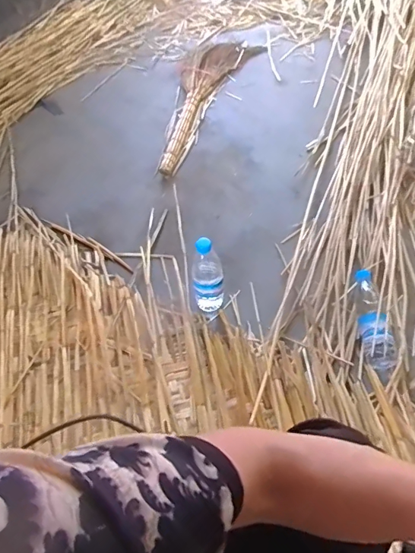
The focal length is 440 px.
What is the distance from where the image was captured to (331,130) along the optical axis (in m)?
1.439

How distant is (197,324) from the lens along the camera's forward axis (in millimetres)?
1002

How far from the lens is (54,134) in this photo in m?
1.436

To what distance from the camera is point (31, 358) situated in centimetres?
97.6

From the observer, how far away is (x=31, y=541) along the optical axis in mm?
159

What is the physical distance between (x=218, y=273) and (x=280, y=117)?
841 mm

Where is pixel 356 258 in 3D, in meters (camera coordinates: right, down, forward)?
(0.366, -0.044, 1.076)

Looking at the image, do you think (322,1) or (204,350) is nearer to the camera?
(204,350)

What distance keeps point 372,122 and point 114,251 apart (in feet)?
2.928

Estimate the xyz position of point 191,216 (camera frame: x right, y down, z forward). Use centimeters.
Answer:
(-4.6, -16.8, 121.9)

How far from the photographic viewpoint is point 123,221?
124.9cm

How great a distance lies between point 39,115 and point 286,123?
2.859 feet

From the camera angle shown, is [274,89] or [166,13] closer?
[274,89]

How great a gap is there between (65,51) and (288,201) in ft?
4.114

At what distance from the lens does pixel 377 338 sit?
89.6cm

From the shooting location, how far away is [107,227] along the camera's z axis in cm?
124.7

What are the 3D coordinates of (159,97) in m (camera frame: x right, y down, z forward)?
(-0.171, -0.645, 1.576)

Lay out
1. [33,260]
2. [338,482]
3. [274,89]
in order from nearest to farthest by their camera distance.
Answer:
[338,482], [33,260], [274,89]

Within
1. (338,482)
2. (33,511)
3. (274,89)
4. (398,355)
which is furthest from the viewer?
(274,89)

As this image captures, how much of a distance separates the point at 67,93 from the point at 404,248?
1.318m

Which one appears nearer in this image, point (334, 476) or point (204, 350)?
point (334, 476)

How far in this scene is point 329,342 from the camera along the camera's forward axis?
961 mm

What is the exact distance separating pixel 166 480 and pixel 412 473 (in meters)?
0.195
